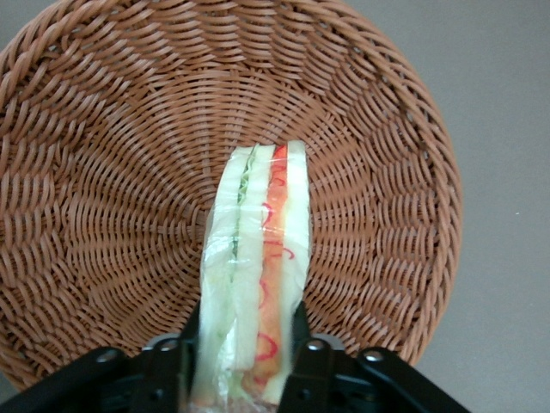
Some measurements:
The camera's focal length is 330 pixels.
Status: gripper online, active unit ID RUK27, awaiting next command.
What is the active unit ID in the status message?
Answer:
The ID is RUK27.
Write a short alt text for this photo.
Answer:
A robot gripper holds a plastic-wrapped sandwich over a round brown wicker basket.
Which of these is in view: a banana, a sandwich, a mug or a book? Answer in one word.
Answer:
Sandwich
Camera-to-sandwich near (255, 275) range? Measure in cm.
Answer:
14.4
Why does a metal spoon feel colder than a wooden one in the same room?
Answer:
Metal conducts heat away from your hand faster than wood does.
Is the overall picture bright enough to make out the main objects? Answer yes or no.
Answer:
Yes
